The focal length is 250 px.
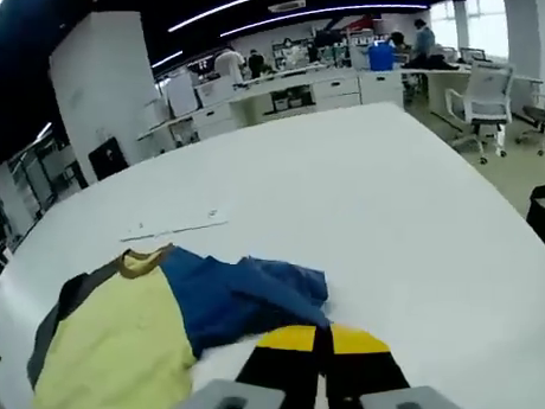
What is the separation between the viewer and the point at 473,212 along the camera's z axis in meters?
0.261

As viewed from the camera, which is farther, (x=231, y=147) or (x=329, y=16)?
(x=329, y=16)

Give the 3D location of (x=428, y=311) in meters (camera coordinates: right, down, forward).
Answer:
(0.142, 0.103, 0.186)

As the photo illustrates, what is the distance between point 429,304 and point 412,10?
275.47 inches

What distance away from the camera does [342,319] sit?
0.215 meters

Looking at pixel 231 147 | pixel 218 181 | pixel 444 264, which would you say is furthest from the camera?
pixel 231 147

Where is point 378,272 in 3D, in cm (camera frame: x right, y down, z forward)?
(11.3, 7.4, 24.7)

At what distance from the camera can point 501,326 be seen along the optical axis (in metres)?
0.133

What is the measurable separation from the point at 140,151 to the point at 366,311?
2.952 m

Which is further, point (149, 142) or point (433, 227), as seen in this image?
point (149, 142)

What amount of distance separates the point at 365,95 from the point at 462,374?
215.2cm

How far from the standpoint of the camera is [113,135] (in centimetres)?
223.5

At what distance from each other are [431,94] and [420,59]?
1065 millimetres

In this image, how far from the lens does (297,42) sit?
504.0 centimetres

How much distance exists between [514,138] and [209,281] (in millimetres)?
3152

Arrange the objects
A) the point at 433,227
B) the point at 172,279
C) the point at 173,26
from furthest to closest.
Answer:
the point at 173,26, the point at 172,279, the point at 433,227

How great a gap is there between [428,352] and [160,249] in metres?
0.413

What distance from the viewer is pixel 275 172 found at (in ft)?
1.747

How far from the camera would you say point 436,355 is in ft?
0.485

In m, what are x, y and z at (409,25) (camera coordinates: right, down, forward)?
(3.017, -4.385, 4.170)

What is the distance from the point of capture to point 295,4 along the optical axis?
439.8 cm

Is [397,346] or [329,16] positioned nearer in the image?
[397,346]

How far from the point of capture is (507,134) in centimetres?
180.1
